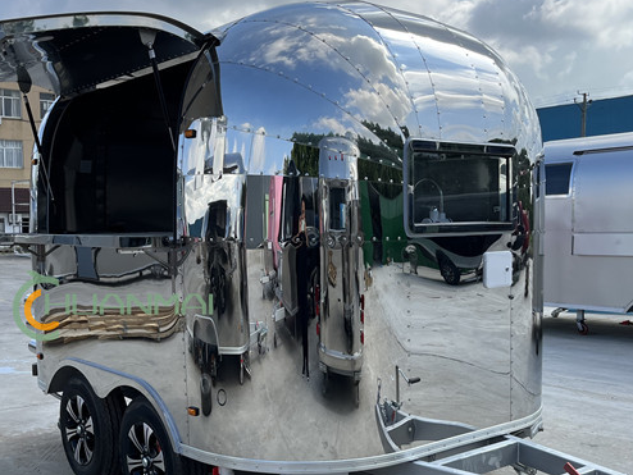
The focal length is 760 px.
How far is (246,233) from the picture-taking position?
12.9ft

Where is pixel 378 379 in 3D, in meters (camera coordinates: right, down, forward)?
(0.33, 0.76, 4.00)

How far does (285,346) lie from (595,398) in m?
5.36

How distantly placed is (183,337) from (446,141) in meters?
1.82

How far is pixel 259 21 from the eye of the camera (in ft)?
14.2

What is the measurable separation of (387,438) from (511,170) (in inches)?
69.5

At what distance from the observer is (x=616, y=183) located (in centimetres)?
1125

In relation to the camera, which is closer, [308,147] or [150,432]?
[308,147]

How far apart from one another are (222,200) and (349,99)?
33.1 inches

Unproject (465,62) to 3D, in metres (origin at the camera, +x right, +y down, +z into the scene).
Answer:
(0.85, -1.00, 4.42)

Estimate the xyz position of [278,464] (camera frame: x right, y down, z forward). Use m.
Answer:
(-0.20, 1.18, 3.89)

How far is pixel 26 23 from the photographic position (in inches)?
165

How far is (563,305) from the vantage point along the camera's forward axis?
12105 millimetres

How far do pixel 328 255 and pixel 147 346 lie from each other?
1.43m

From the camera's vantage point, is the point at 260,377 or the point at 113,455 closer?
the point at 260,377

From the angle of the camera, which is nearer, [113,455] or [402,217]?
[402,217]

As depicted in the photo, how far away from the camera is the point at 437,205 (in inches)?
165

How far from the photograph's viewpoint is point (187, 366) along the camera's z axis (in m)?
4.21

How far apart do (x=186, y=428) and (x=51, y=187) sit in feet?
9.77

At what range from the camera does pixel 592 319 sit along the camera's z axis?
14348mm

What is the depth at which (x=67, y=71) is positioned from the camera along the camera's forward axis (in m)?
5.50
